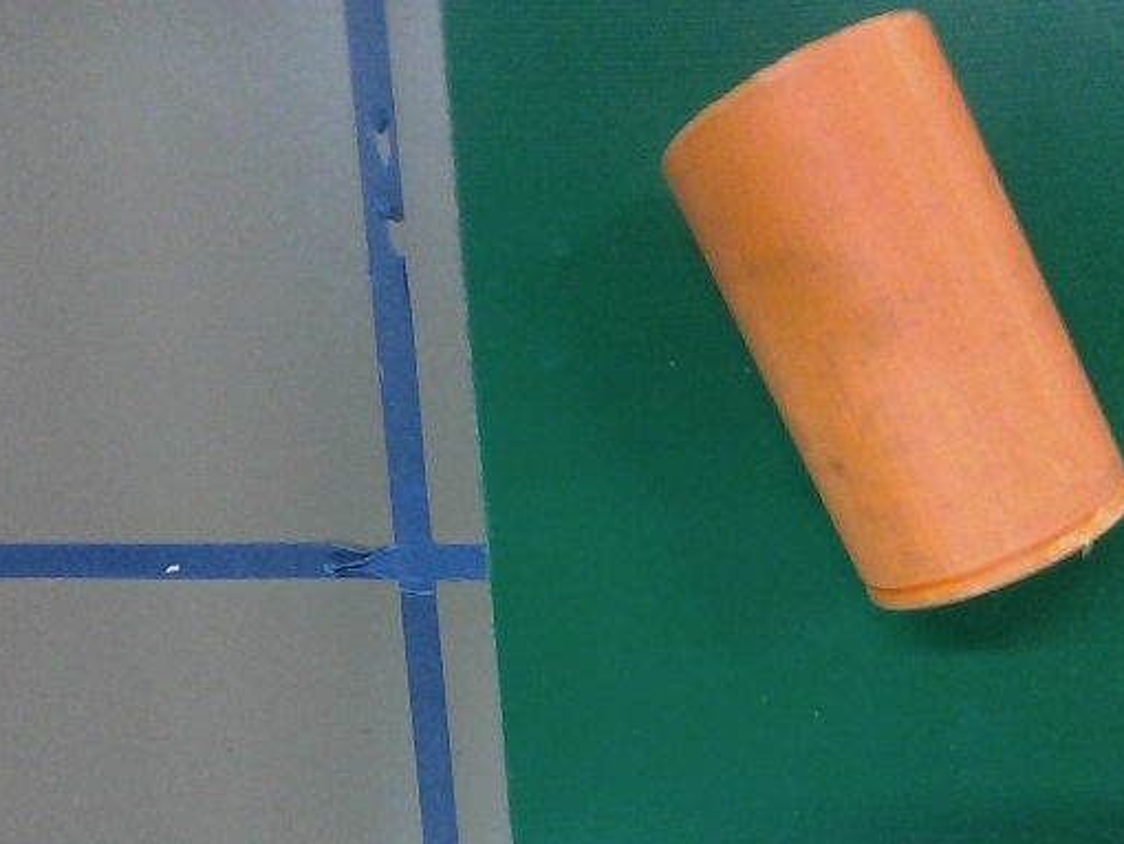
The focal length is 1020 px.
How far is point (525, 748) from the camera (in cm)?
20.1
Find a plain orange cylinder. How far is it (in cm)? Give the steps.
Position in the image: (840, 192)
Edges: (781, 62), (1013, 578)
Span in pixels = √((1013 − 781)² + (578 − 62)²) = 566 px
Real span ≈ 8.2 cm
Distance from the camera = focal length × real span ÷ span in pixels = 1020 × 8.2 ÷ 566 = 14.8 cm
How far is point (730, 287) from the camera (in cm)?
16.1
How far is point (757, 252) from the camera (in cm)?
15.3
